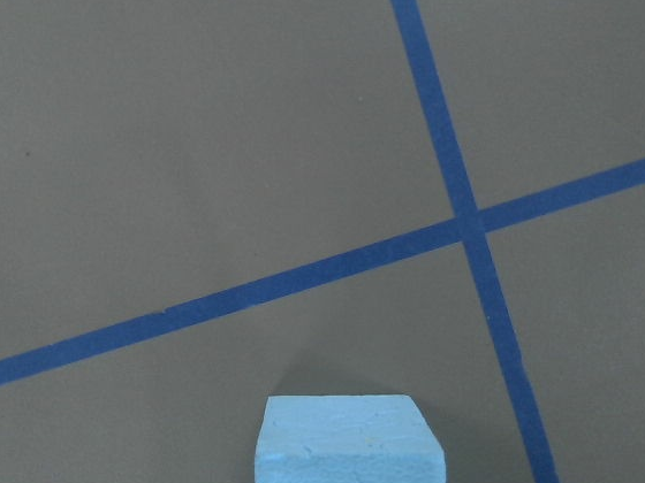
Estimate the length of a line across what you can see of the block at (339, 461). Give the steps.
Real span ~ 5.7 cm
Endpoints: (255, 461), (444, 461)
Apparent span = 444 - 255 = 189 px
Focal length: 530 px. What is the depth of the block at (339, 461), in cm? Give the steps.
Depth = focal length * real span / apparent span = 530 * 5.7 / 189 = 16.0 cm
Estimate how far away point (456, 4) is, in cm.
21.8
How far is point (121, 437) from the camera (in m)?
0.22
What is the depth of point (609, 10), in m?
0.22
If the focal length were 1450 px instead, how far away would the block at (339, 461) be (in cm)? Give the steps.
Depth = focal length * real span / apparent span = 1450 * 5.7 / 189 = 43.7 cm
